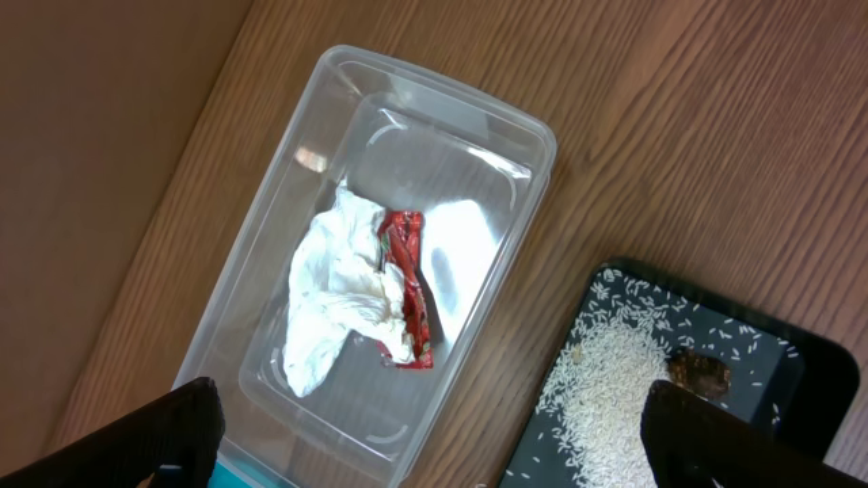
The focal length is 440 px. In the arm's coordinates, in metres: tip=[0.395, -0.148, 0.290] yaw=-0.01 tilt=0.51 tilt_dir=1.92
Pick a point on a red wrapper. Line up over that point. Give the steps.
Red wrapper: pixel (399, 232)
Spot straight below the gripper: (497, 297)
Offset right in the image ~ -0.085 m
Offset up in the image ~ 0.056 m
Image right, in the arm's axes = (cos(yaw), sin(yaw)) = (cos(-0.01), sin(-0.01)) = (1.000, -0.010)
Image up, in the arm's axes = (-sin(yaw), cos(yaw)) = (0.010, 1.000)
Move = offset right * image right + offset up * image up = -0.085 * (1.000, -0.010) + 0.056 * (0.010, 1.000) = (-0.084, 0.057) m
Target = tip + move = (0.395, -0.148) + (-0.084, 0.057) = (0.311, -0.091) m
Distance to move = sqrt((-0.084)**2 + 0.057**2) = 0.102 m
Lined up before moving (within 0.02 m)? 0.102 >= 0.02, so no
